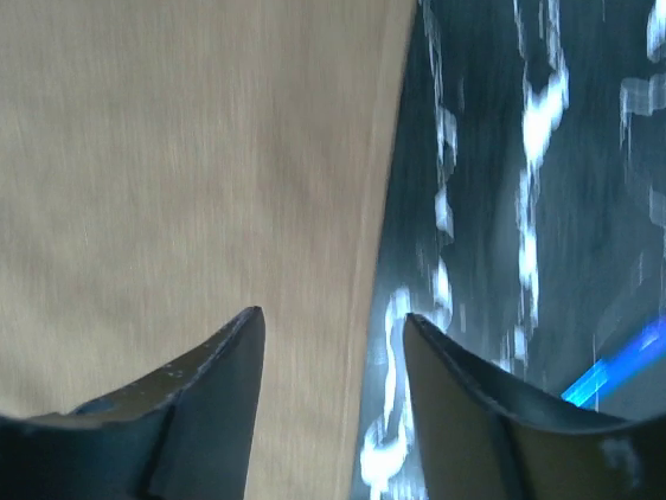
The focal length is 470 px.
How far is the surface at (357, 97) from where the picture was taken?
About 20.0 centimeters.
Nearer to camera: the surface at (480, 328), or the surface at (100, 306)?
The surface at (480, 328).
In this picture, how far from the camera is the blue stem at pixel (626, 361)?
About 20.6 centimeters.
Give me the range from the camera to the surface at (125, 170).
About 22.7 centimeters.
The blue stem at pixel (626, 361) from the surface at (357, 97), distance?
About 16.8 centimeters.
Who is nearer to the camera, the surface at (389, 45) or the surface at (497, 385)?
The surface at (497, 385).
